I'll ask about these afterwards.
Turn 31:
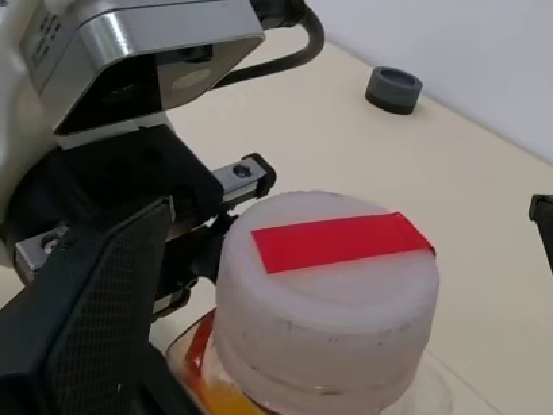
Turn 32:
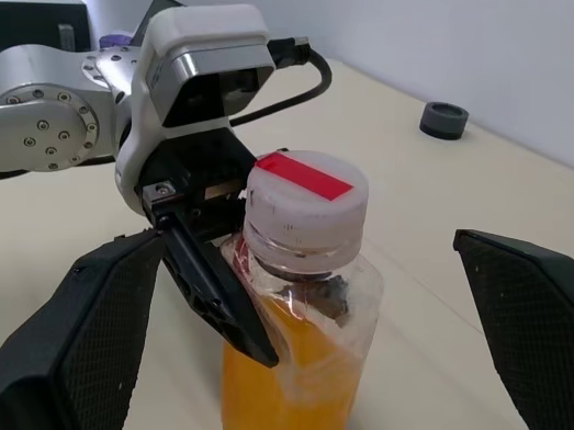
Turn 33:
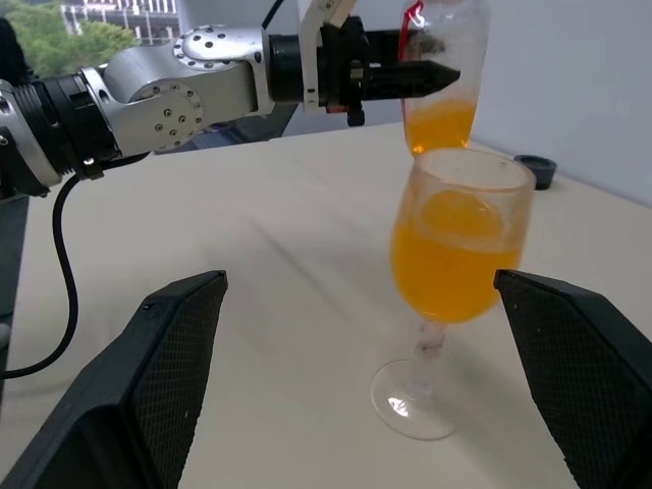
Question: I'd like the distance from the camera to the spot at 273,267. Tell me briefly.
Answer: It's 403 millimeters away.

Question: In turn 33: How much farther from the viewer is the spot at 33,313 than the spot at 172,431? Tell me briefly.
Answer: 264 millimeters.

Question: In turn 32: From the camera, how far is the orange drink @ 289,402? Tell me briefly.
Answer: The camera is 170 millimeters from the orange drink @ 289,402.

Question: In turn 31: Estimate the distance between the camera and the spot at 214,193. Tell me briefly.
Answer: About 154 millimeters.

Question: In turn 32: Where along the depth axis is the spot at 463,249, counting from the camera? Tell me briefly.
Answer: Estimated at 104 millimeters.

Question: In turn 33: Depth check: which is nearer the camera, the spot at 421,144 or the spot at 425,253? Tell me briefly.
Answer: The spot at 425,253 is nearer.

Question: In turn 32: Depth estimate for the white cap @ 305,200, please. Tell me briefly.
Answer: 136 millimeters or so.

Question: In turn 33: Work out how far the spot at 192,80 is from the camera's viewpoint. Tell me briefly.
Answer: The spot at 192,80 sits about 257 millimeters away.

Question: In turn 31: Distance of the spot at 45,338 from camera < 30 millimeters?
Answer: No.

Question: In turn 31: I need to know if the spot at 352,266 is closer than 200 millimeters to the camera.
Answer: Yes.

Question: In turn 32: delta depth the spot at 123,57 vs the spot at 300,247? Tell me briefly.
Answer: Estimated 112 millimeters.

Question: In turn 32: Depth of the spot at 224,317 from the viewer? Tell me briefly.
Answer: The depth is 157 millimeters.

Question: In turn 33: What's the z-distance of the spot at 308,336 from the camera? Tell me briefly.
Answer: The depth is 324 millimeters.

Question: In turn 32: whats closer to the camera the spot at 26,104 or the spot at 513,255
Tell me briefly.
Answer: the spot at 513,255

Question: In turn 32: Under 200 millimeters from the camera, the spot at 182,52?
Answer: Yes.

